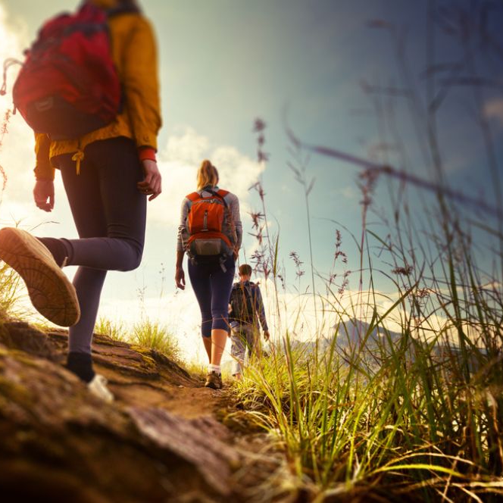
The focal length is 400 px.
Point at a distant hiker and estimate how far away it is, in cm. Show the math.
Position in the image: (209, 259)
Edge pixels: (206, 161), (214, 388)
Size in the image = √((214 − 206)² + (388 − 161)²) = 227 px
Real size ≈ 142.9 cm
Distance = focal length × real size / size in the image = 400 × 142.9 / 227 = 251.8 cm
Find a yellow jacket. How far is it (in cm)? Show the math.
Position in the image: (135, 96)
Edge pixels: (52, 179), (151, 26)
Size in the image = √((151 − 52)² + (179 − 26)²) = 182 px
Real size ≈ 60.6 cm
Distance = focal length × real size / size in the image = 400 × 60.6 / 182 = 133.2 cm
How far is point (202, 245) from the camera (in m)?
2.475
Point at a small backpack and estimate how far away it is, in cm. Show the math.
Position in the image: (207, 226)
Edge pixels: (207, 190), (207, 257)
Size in the image = 257 − 190 = 67 px
Real size ≈ 41.8 cm
Distance = focal length × real size / size in the image = 400 × 41.8 / 67 = 249.6 cm
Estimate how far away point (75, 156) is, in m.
1.412
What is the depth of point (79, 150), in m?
1.420
